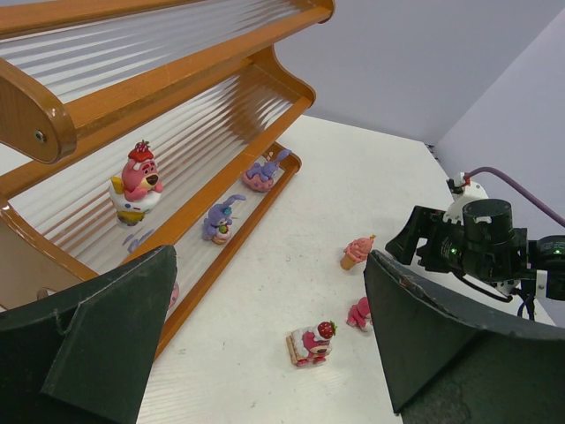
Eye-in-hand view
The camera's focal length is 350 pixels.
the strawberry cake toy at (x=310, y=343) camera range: 0.437 m.
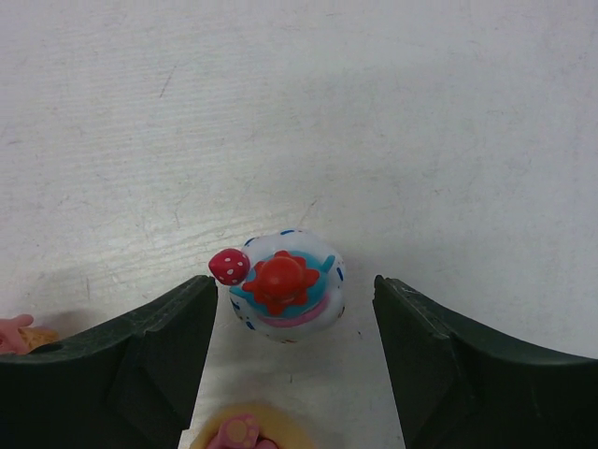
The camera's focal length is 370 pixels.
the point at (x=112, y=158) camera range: 0.184 m.
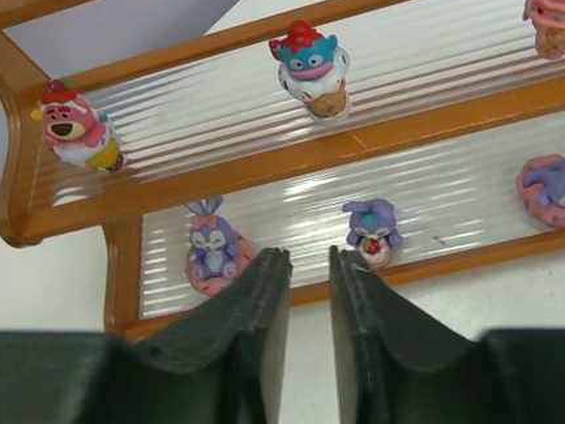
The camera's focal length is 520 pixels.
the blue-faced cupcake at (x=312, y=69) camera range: 0.284 m.
